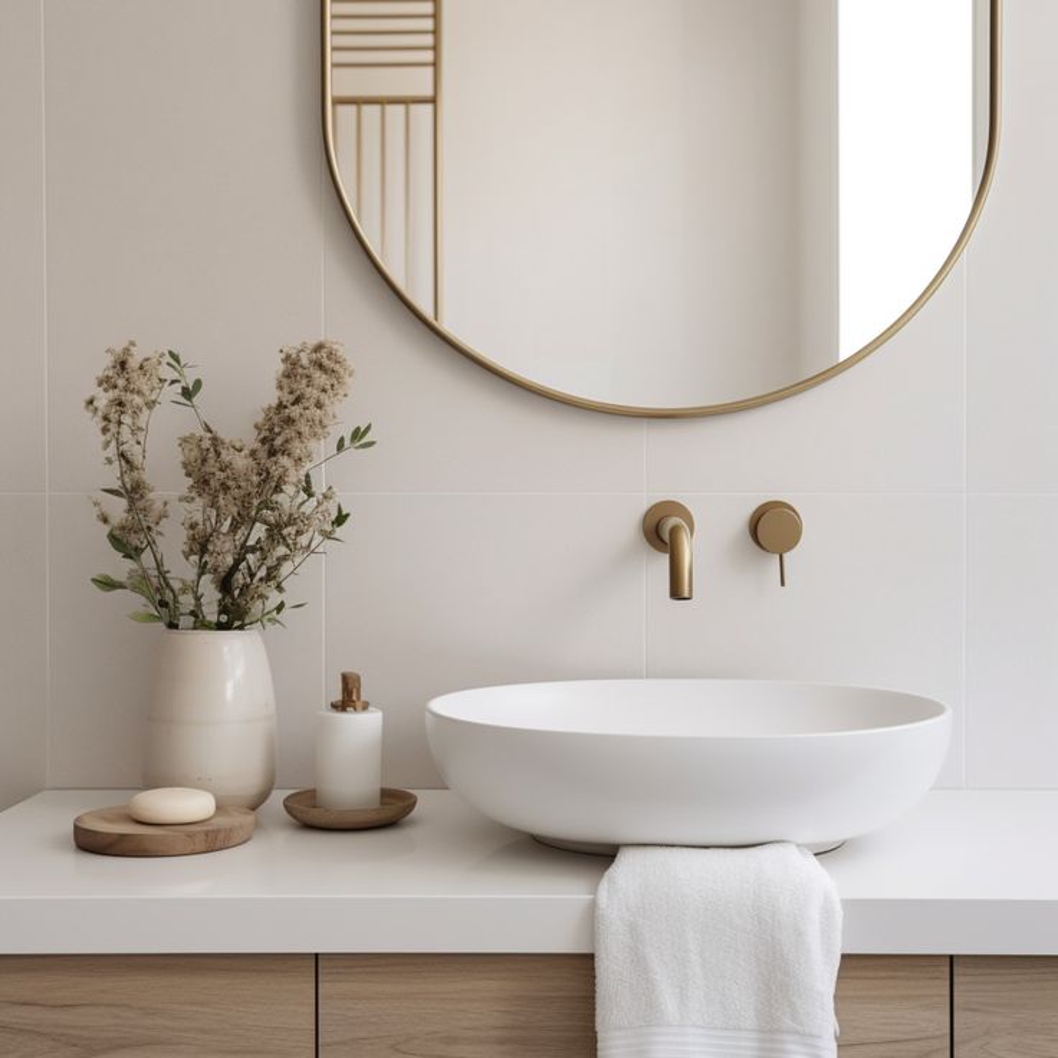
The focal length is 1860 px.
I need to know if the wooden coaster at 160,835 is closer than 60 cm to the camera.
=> no
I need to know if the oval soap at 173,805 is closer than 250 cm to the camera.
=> yes
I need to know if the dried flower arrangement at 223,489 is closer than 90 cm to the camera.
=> no
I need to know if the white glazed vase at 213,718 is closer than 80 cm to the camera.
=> no
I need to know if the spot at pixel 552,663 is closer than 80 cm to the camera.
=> no
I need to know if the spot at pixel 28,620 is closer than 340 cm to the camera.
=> yes
